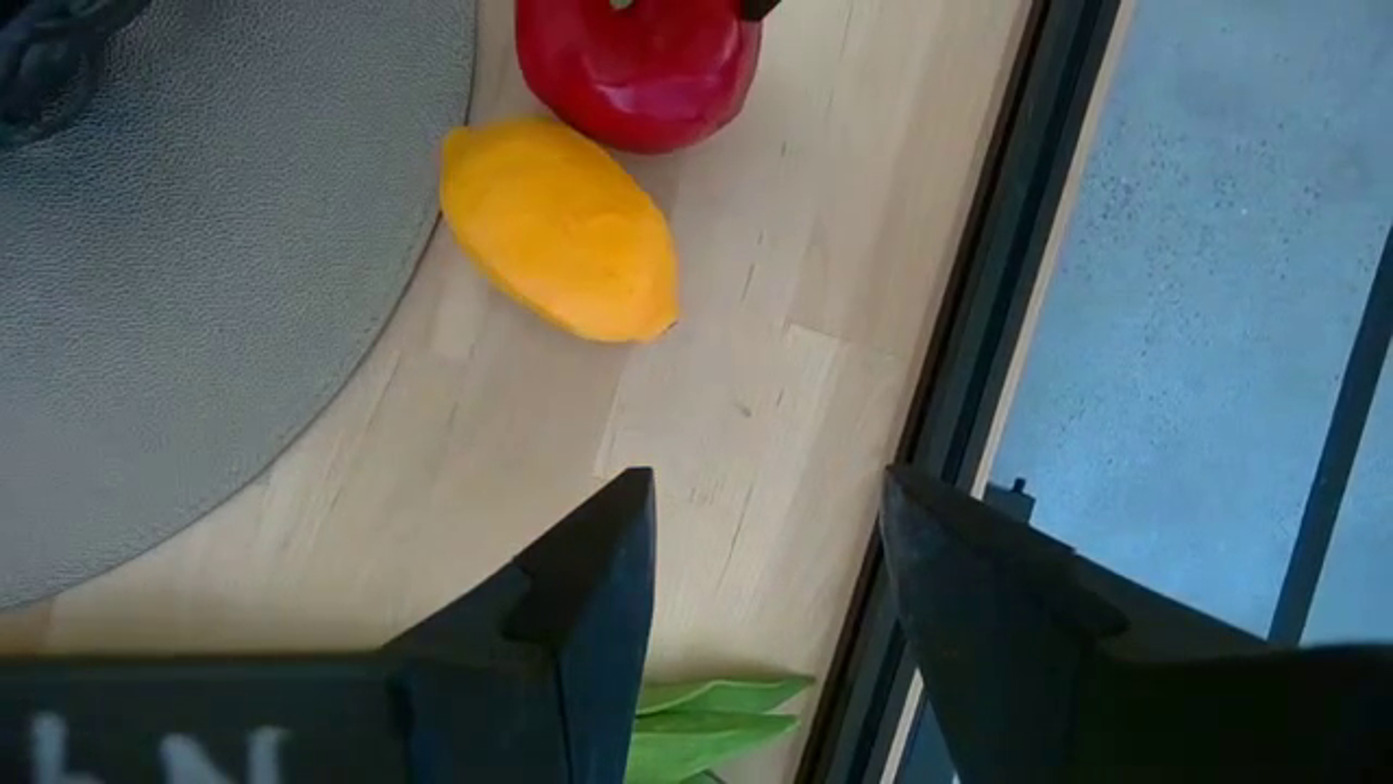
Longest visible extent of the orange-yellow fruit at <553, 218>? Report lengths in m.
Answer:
about 0.078 m
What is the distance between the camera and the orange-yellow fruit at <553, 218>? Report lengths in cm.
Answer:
about 18.7 cm
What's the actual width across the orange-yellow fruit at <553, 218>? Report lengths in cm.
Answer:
about 4.6 cm
